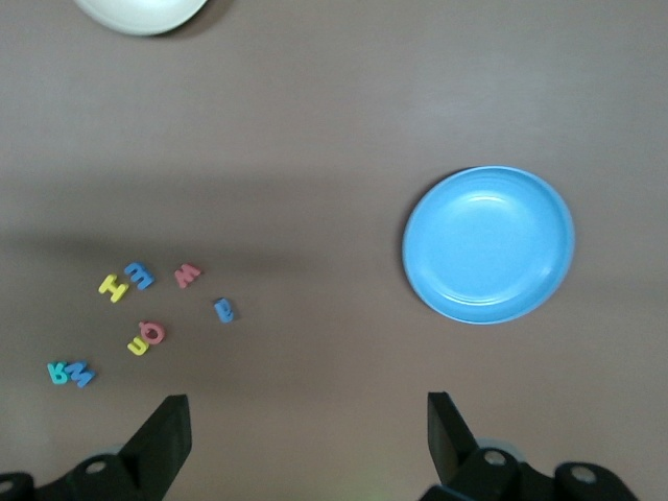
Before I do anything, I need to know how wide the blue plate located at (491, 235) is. Around 7.9 inches
